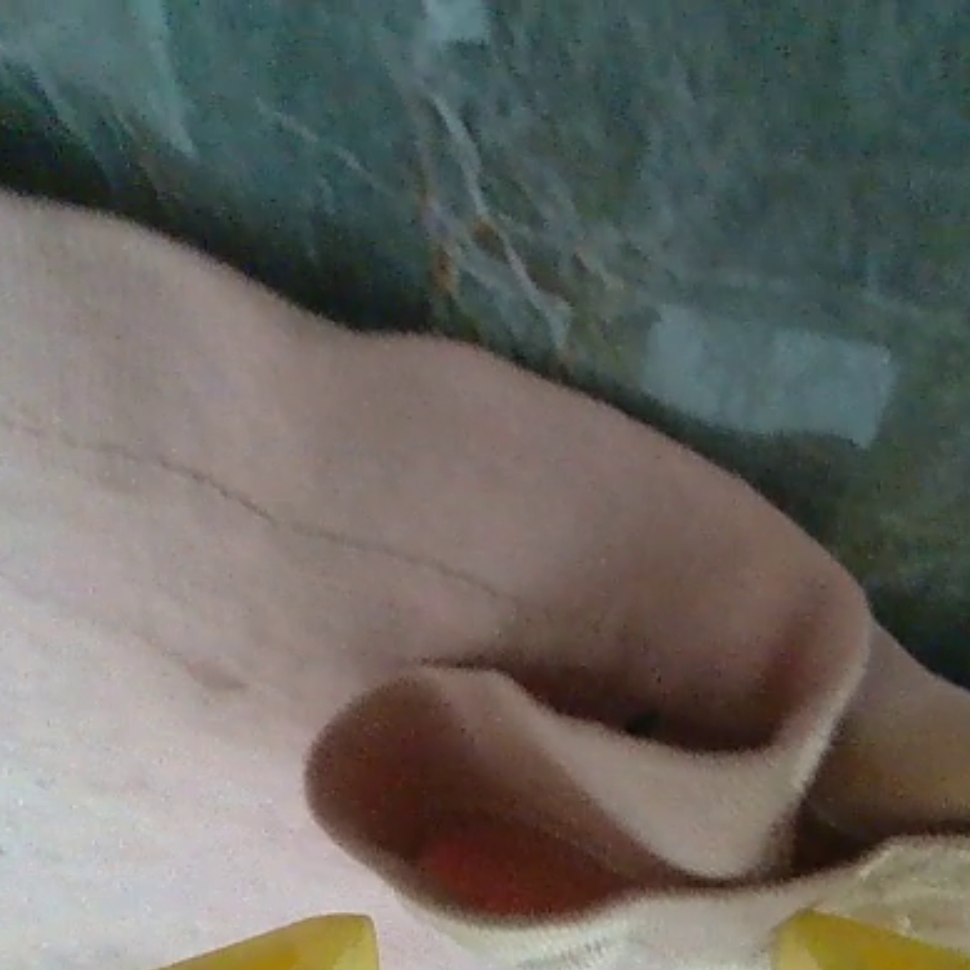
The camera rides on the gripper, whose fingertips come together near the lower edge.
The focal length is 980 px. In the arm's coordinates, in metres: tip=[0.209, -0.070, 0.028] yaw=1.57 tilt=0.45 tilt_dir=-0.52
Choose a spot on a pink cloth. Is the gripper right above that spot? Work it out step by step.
Pink cloth: at (125, 534)
Spot straight below the gripper: (575, 956)
Offset right in the image: about -0.043 m
Offset up in the image: about 0.033 m
Image right, in the arm's axes = (cos(yaw), sin(yaw)) = (cos(1.57), sin(1.57)) = (0.001, 1.000)
Image up, in the arm's axes = (-sin(yaw), cos(yaw)) = (-1.000, 0.001)
Move = offset right * image right + offset up * image up = -0.043 * (0.001, 1.000) + 0.033 * (-1.000, 0.001) = (-0.033, -0.043) m
New position = tip + move = (0.209, -0.070) + (-0.033, -0.043) = (0.176, -0.113) m
Distance to move = sqrt((-0.033)^2 + (-0.043)^2) = 0.054 m
Lined up (within 0.02 m)? 0.054 >= 0.02, so no
